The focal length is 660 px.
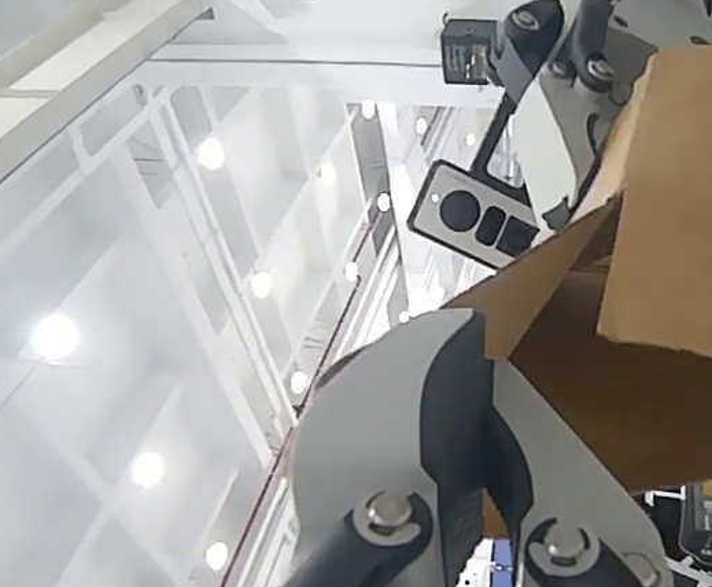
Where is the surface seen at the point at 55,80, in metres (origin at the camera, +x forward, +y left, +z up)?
(6.350, 2.569, 1.824)

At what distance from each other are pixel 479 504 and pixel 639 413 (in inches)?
2.28

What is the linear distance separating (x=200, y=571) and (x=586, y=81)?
9236 millimetres

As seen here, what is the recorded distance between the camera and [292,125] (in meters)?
9.445

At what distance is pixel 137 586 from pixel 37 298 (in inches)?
136.24

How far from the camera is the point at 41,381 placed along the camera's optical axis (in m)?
6.895

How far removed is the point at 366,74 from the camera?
7770mm

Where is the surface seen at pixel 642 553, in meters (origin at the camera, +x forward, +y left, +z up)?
(0.079, -0.037, -0.034)

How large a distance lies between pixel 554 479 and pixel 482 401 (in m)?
0.023

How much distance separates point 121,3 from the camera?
303.83 inches

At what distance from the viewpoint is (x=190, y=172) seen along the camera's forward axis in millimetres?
8364

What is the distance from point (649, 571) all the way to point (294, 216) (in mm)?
9323

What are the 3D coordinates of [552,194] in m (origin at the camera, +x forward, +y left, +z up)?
(0.174, -0.052, 0.027)

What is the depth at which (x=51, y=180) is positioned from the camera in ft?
22.402

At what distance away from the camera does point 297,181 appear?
31.422 feet

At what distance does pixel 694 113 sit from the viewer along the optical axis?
0.128 meters

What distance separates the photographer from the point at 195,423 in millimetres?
8513

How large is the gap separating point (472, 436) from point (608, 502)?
0.027m
